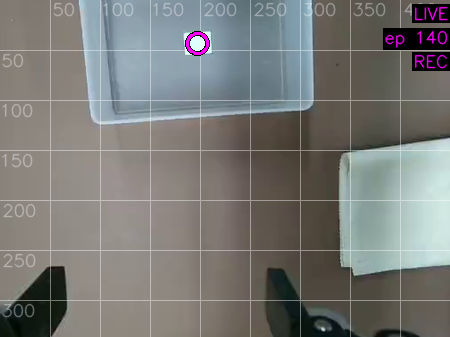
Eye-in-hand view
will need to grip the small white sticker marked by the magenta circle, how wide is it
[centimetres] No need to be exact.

5cm

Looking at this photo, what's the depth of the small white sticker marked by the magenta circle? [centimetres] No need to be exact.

58cm

